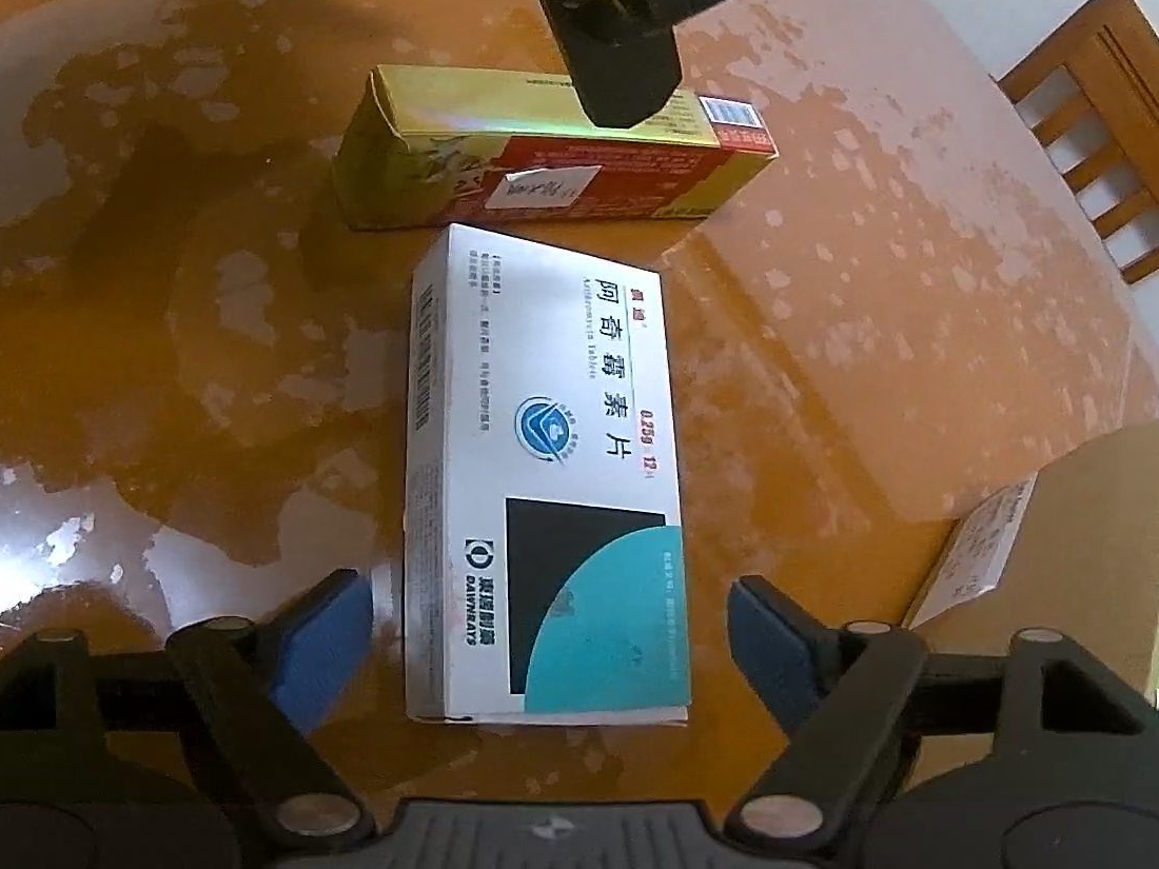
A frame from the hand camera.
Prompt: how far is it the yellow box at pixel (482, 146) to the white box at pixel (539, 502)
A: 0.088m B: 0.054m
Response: A

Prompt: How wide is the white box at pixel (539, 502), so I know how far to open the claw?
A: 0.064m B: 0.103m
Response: A

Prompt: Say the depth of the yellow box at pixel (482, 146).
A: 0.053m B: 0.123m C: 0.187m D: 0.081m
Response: C

